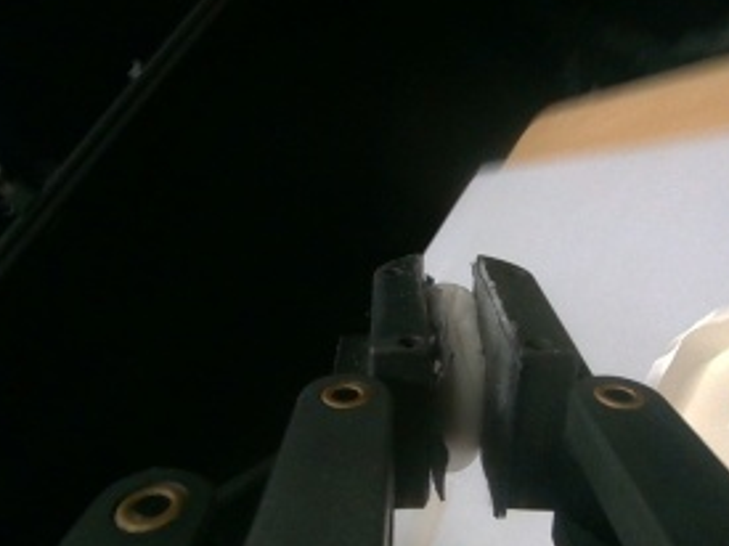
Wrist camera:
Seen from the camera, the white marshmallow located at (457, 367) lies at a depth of 8.9 centimetres.
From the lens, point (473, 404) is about 8.6 centimetres away.
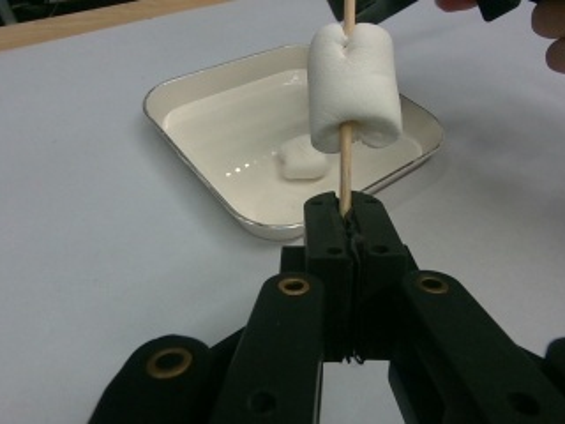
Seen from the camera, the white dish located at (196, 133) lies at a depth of 25.2 centimetres.
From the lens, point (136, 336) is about 16.5 centimetres away.
